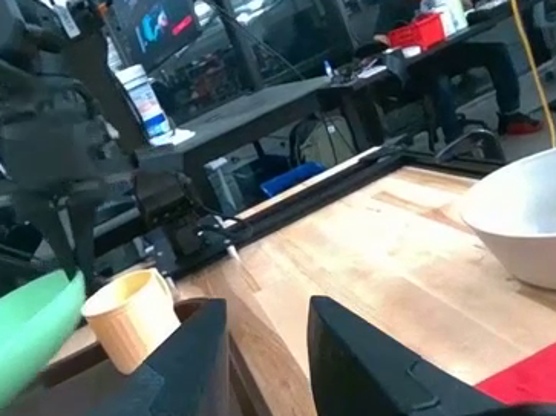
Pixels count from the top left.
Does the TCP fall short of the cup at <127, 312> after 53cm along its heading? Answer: no
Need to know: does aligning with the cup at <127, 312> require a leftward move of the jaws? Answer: yes
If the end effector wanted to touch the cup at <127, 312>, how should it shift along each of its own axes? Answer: left: 10.4cm, then down: 20.1cm, then forward: 34.8cm
